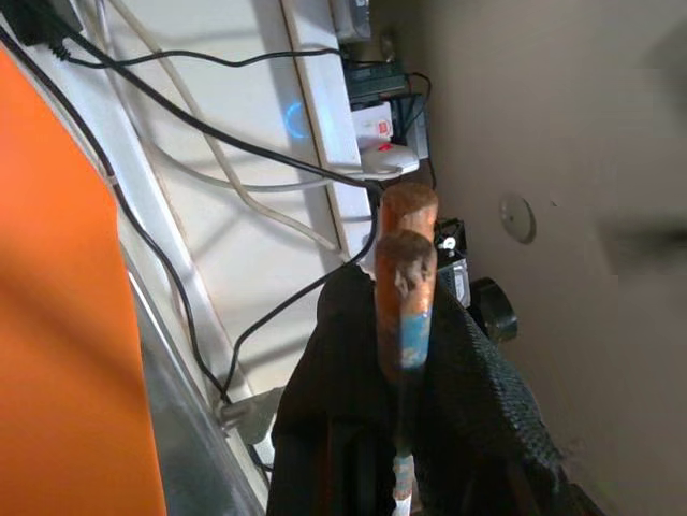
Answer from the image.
[request] In this picture, how far from the camera is pixel (430, 348)? Answer in m.
[reply] Roughly 0.067 metres.
[request] Hey, which is nearer the camera, pixel (355, 118) or pixel (447, 311)?
[reply] Pixel (447, 311), it seems.
[request] Give me the depth of pixel (207, 200). Answer in m.
[reply] 0.450 metres.
[request] Straight-line distance, pixel (355, 118) to pixel (430, 348)? Answer in m.
[reply] Straight line: 0.447 metres.
[request] How far does pixel (207, 200) sit from pixel (412, 238)? Answer in m.
[reply] About 0.423 metres.
[request] In terms of distance to the camera, which is greater: pixel (412, 238) or pixel (377, 119)?
[reply] Pixel (377, 119) lies farther out.
[request] In this picture, how far from the camera is pixel (63, 339)? Answer in m.
[reply] Depth: 0.155 metres.
[request] How far are pixel (63, 339) and pixel (377, 119) from each other? Answer in m.
[reply] The distance is about 0.406 metres.
